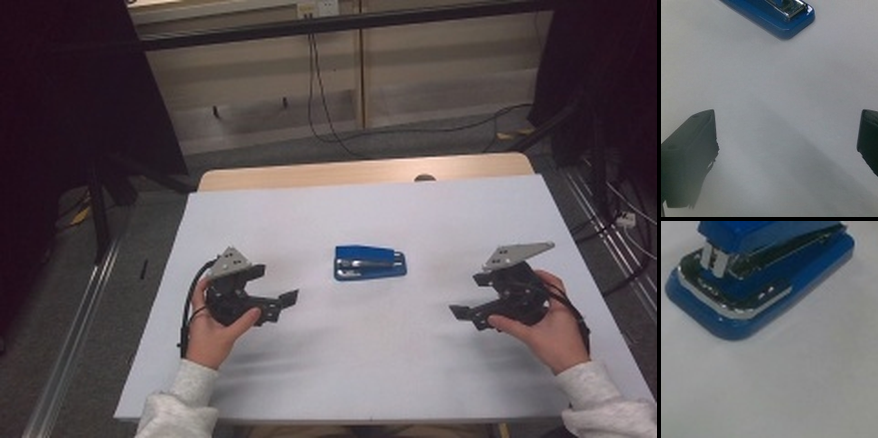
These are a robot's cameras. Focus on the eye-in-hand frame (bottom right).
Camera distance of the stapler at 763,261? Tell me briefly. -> The depth of the stapler at 763,261 is 23.4 centimeters.
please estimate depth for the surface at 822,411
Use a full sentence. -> From the lens, the surface at 822,411 is about 20.6 centimeters away.
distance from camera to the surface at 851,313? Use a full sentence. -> The camera's distance to the surface at 851,313 comes out to 26.4 centimeters.
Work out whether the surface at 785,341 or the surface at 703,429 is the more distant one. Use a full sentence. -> Comparing the surface at 703,429 and the surface at 785,341, the more distant object is the surface at 785,341.
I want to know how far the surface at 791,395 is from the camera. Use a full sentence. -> From where the picture was taken, the surface at 791,395 is about 20.7 centimeters away.
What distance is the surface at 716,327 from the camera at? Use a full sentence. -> Seen from the camera, the surface at 716,327 lies at a depth of 21.7 centimeters.
